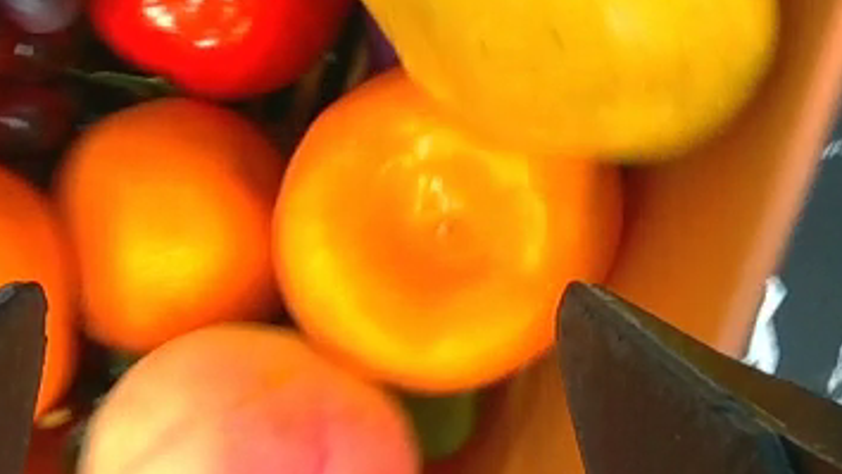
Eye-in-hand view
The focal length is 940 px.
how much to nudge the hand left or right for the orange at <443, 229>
32 millimeters right
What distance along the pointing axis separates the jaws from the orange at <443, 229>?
46 millimeters
